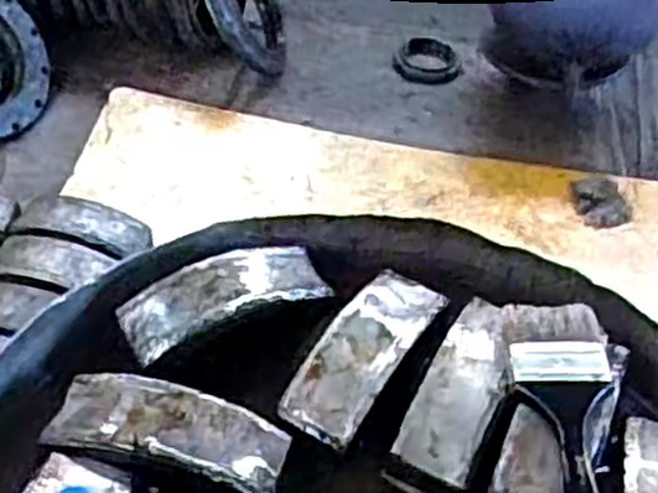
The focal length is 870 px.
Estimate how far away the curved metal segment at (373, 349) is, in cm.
65.2
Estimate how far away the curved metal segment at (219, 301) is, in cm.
67.3
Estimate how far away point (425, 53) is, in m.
1.64
